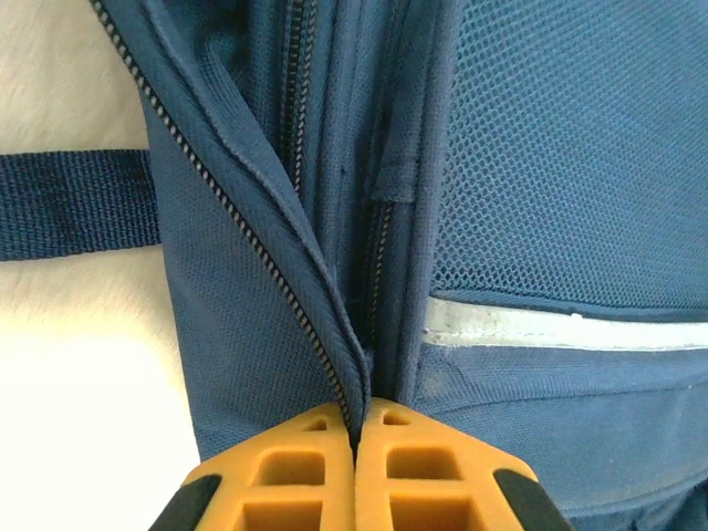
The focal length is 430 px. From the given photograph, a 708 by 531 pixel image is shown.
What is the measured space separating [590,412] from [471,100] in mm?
112

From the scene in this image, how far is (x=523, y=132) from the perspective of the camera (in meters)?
0.102

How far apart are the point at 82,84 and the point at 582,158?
0.126 m

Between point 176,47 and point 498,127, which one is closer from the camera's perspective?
point 176,47

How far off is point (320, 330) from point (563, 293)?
76mm

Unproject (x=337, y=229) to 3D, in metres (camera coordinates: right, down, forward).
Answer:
(-0.002, -0.007, 0.092)

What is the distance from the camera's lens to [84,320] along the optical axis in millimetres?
107

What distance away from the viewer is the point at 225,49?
81 millimetres

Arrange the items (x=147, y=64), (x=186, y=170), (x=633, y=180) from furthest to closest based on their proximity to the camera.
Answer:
(x=633, y=180) > (x=186, y=170) > (x=147, y=64)

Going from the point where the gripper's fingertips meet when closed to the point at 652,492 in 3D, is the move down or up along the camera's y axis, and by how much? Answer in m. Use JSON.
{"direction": "down", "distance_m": 0.063}

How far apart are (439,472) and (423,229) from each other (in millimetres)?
45

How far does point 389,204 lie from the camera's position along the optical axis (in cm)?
9.0

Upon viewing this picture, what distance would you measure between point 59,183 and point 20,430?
2.37 inches

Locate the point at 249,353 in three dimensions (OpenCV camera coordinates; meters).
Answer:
(-0.024, 0.022, 0.103)

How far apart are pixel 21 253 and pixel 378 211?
0.080 metres

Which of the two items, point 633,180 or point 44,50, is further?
point 633,180

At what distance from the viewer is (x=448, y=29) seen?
85 mm

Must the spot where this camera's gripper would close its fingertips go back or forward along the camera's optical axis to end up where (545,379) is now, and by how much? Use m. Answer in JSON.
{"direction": "forward", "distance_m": 0.030}

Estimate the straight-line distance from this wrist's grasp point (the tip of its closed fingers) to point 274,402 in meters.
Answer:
0.023

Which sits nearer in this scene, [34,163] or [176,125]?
[176,125]

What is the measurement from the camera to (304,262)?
0.248 ft

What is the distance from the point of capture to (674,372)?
6.17 inches

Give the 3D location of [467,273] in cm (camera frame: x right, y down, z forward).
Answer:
(2.8, 0.3, 10.2)

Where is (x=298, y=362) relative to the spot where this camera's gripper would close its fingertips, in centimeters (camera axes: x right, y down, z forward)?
(-1.3, -1.1, 0.5)

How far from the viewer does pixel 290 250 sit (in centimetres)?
7.5

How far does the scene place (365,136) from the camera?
0.298 ft

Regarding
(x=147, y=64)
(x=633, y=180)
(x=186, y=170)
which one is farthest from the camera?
(x=633, y=180)
